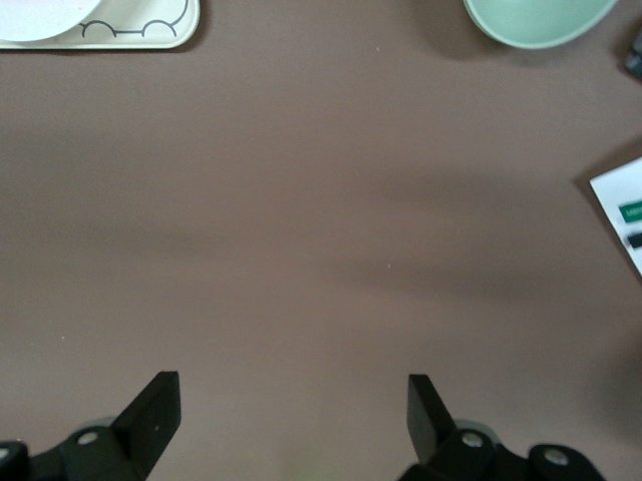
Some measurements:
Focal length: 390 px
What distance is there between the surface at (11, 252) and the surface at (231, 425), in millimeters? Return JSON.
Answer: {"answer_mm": 337}
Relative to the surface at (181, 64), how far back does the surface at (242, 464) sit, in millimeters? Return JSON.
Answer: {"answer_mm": 182}
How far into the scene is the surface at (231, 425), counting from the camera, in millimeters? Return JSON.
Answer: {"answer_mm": 514}
